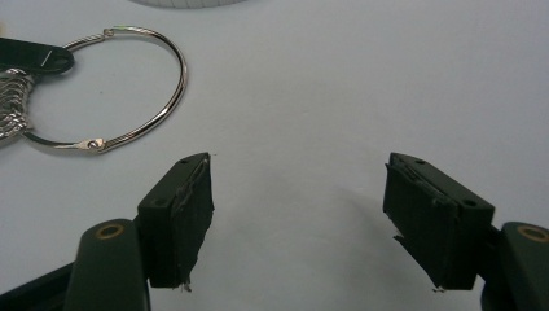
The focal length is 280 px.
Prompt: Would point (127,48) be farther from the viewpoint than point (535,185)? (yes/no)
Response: Yes.

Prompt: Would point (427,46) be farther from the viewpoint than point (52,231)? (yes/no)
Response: Yes.

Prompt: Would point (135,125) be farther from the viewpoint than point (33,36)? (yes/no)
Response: No.

